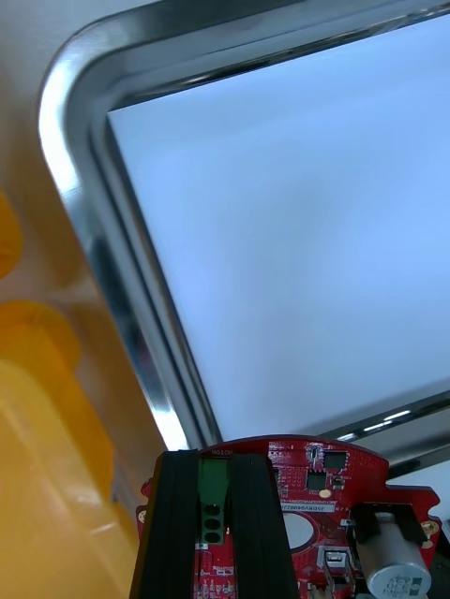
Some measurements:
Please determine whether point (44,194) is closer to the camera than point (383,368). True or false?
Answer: True
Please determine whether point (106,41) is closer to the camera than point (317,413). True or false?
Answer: True
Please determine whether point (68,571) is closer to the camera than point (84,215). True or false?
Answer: False
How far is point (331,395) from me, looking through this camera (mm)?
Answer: 227 mm
